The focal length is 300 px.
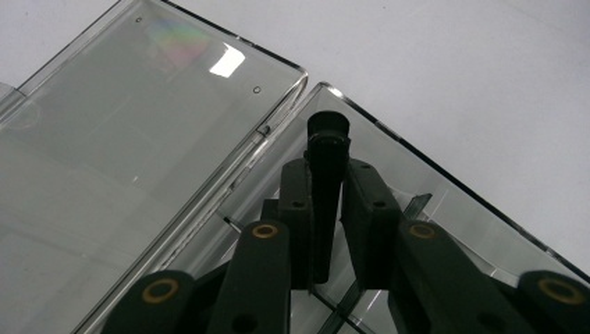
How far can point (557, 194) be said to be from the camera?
15.1 cm

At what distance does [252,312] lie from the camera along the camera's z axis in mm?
49

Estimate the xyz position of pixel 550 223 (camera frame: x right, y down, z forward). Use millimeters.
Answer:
(126, 28, 148)

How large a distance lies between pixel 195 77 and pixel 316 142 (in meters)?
0.100

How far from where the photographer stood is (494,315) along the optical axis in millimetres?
48

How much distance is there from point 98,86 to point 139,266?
0.093 m

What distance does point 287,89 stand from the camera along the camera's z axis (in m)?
0.156

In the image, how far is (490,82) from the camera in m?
0.163

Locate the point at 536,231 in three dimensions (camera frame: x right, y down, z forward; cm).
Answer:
(11.8, 3.1, 14.6)

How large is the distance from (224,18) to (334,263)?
0.140 m

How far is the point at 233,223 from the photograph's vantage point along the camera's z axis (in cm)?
13.7

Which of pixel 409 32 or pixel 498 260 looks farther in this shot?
pixel 409 32

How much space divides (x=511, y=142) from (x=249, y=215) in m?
0.139

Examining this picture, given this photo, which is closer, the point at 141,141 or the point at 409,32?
the point at 141,141

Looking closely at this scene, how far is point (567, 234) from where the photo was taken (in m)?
0.147

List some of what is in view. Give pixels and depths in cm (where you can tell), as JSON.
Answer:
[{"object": "clear plastic box", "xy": [132, 159]}, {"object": "black screw", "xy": [327, 174], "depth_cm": 8.9}]

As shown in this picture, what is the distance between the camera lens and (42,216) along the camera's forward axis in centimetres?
13.9
